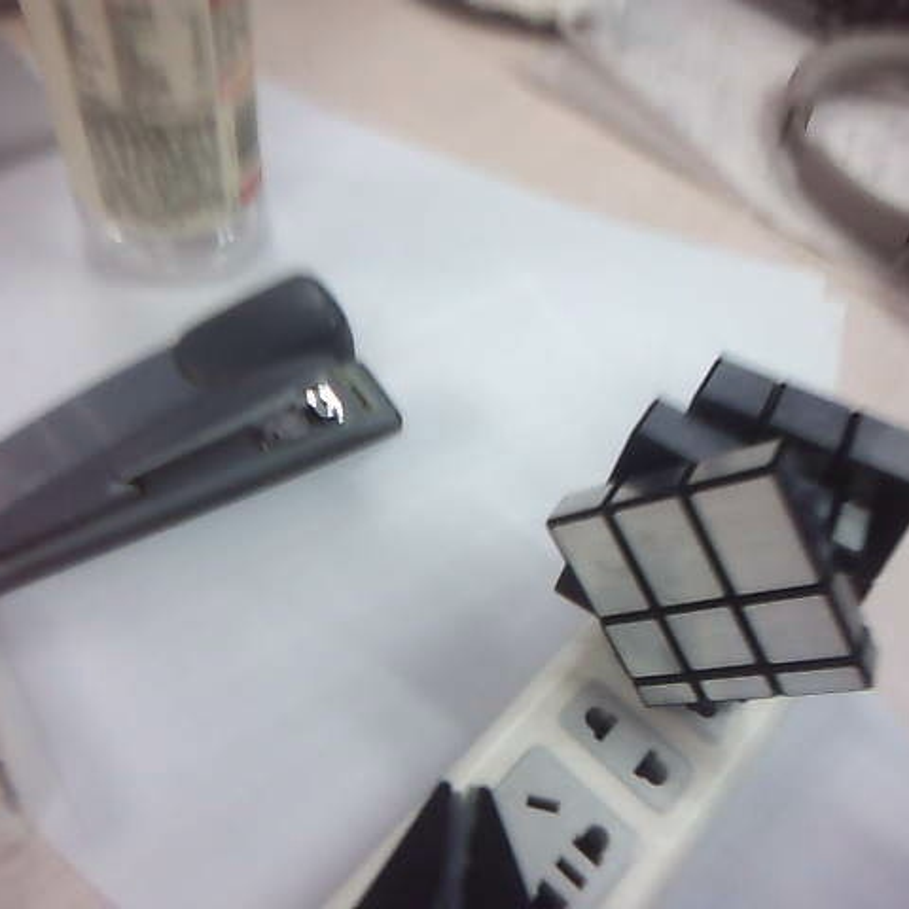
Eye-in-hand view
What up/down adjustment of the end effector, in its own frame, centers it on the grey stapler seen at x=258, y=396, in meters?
It's 0.024 m down in the gripper's frame.
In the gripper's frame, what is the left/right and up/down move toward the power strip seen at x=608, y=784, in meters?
Move 0.024 m to the right and 0.091 m down.
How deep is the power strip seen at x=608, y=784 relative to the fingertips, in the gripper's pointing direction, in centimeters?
7.9 cm or so.
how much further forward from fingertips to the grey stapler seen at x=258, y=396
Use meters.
About 0.157 m along the axis.
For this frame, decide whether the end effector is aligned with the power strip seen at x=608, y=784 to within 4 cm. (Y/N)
N
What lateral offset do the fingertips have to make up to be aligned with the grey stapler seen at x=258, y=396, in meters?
Approximately 0.074 m to the left.
